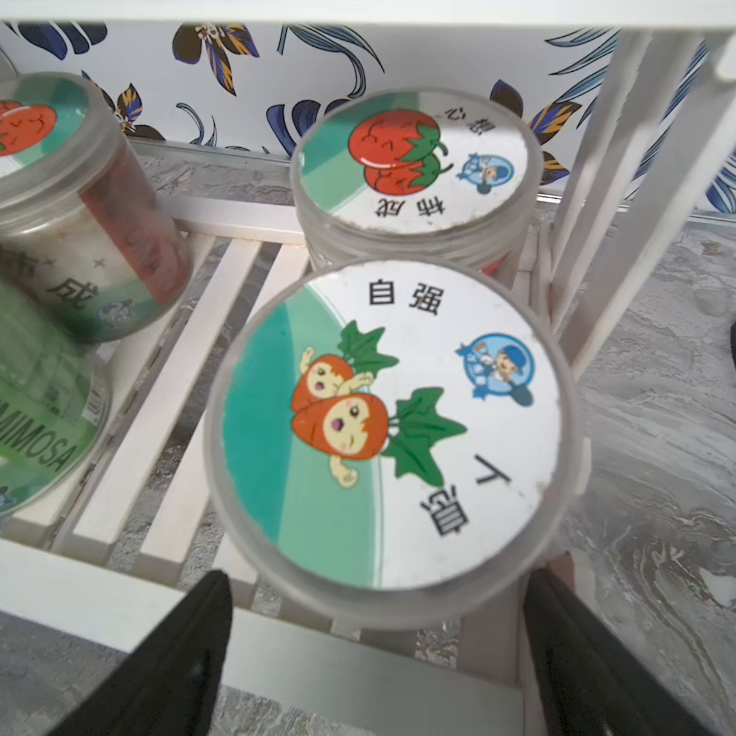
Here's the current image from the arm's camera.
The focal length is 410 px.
Projected onto the approach axis, the distance from the fingertips to the tomato-lid jar at pixel (18, 162) comes to 0.101 metres.
Relative to the gripper, the tomato-lid jar at pixel (18, 162) is on the left.
According to the wrist camera, the tomato-lid jar at pixel (18, 162) sits relative to the claw's center line at 0.081 metres up.
